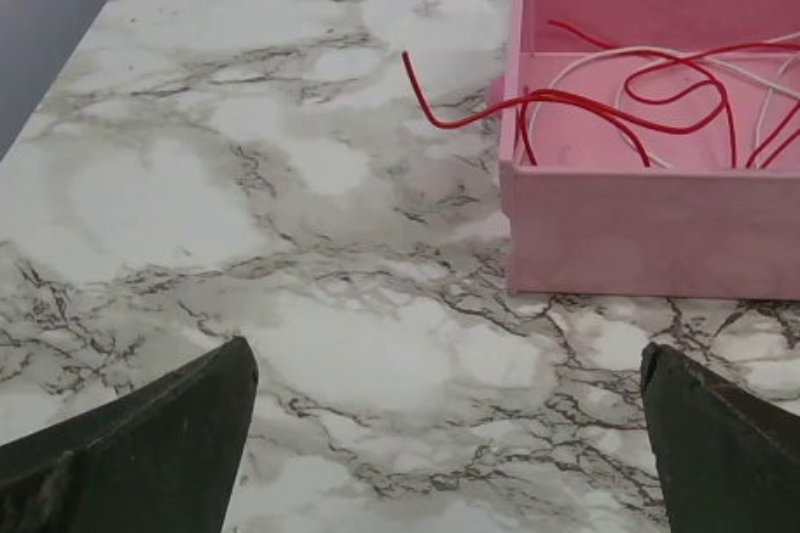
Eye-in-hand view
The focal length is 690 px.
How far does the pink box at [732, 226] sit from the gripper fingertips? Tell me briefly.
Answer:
My estimate: 123 millimeters.
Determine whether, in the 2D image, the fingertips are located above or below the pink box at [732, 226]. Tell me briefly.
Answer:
In the 2D image, the fingertips are below the pink box at [732, 226].
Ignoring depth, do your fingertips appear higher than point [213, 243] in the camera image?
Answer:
No.
